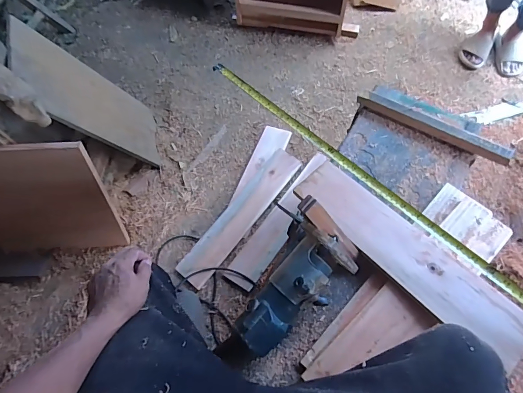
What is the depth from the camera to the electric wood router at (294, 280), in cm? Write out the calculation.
Opposite edges: (323, 207), (234, 366)
True size across the view ≈ 29.1 cm
Size in the image = √((323 - 234)² + (366 - 207)²) = 182 px
Focal length ≈ 350 px
Depth = focal length × true size / size in the image = 350 × 29.1 / 182 = 56.0 cm
